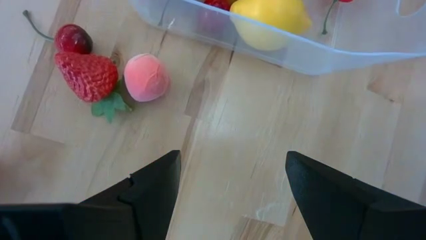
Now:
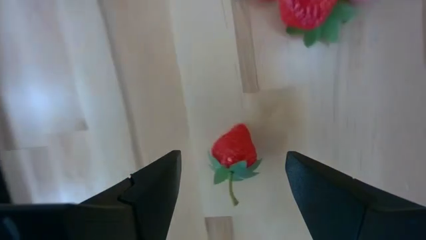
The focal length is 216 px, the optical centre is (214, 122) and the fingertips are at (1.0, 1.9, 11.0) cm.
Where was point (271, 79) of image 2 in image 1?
[46, 129]
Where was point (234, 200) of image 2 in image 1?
out of view
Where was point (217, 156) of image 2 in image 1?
out of view
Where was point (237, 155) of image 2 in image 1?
out of view
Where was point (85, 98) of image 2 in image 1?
out of view
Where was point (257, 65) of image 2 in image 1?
[39, 109]
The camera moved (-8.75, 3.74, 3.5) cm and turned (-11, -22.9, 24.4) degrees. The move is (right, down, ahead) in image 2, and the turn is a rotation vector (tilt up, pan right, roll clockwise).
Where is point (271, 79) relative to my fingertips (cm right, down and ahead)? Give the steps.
Match in image 1: (46, 129)
Lens distortion: small
Corrected for the turn = (46, 129) rotated by (11, 22.9, -24.4) degrees = (161, 130)
Shift in x = 161 - 271 = -110 px
Pixels from centre = 161 - 214 = -53 px
Depth = (focal length * move right - pixels from centre * move ahead) / shift = (216 * (-8.75) - (-53) * 3.5) / (-110) = (-1890 - (-185.5)) / (-110) = -1704.5 / (-110) = 15.5 cm
Right of the camera = (x - centre x) * depth / focal length = (271 - 214) * 15.5 / 216 = 4.1 cm
Down from the camera = (y - centre y) * depth / focal length = (79 - 122) * 15.5 / 216 = -3.1 cm
From the fingertips = (right, down, depth) - fingertips = (4.1, -3.1, 15.5) - (1.0, 1.9, 11.0) = (3.1, -5.0, 4.5) cm
Between the fingers? no
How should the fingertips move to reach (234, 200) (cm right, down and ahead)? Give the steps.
Match in image 1: out of view, so can't triangulate
Depth by eye ≈ 17.3 cm
Right of the camera = (x - centre x) * depth / focal length = (234 - 214) * 17.3 / 216 = 1.6 cm
Down from the camera = (y - centre y) * depth / focal length = (200 - 122) * 17.3 / 216 = 6.2 cm
From the fingertips = (right, down, depth) - fingertips = (1.6, 6.2, 17.3) - (1.0, 1.9, 11.0) = (0.6, 4.3, 6.3) cm
Between the fingers? no
